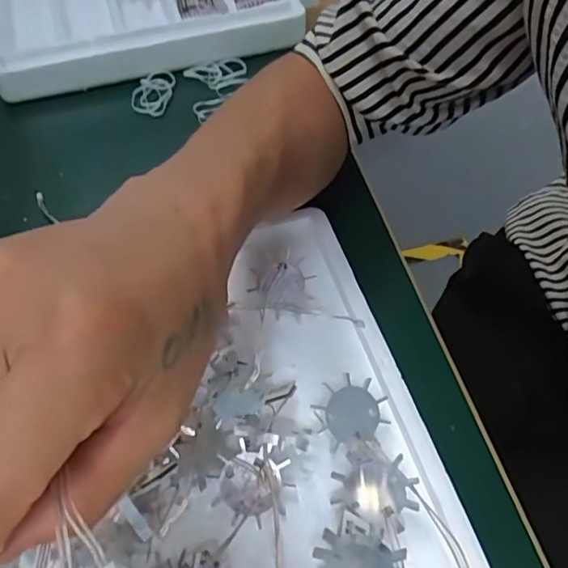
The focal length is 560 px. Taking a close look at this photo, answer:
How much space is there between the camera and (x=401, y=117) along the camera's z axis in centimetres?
34.9

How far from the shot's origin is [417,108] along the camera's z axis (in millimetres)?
341

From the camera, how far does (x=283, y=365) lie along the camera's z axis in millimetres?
315

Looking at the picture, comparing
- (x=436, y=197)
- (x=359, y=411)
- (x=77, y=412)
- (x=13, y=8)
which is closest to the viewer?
(x=77, y=412)

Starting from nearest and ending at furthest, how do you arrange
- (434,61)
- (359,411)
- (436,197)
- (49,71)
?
1. (359,411)
2. (434,61)
3. (49,71)
4. (436,197)

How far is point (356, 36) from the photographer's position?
1.089 ft

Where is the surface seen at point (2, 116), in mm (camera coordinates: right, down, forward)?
(-230, -137, 461)

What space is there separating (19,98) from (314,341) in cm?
33.6

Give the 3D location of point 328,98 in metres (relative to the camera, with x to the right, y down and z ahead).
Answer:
(0.027, -0.112, 0.339)

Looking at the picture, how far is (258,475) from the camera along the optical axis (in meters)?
0.26

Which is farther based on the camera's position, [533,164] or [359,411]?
[533,164]

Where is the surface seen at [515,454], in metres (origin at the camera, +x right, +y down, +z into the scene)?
(0.188, 0.138, 0.457)

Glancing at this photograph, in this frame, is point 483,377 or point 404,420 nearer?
point 404,420

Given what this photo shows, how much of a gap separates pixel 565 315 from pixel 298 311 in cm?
24.5

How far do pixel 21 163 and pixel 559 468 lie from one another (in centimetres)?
47.7

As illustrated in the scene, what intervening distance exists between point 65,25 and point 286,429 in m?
0.57

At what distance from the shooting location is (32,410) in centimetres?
13.0

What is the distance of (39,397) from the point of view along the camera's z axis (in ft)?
0.43

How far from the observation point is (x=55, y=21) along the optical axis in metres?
0.64

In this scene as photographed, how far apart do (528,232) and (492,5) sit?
268mm

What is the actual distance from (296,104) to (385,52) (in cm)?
5.9

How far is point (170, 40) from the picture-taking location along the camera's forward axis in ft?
1.57
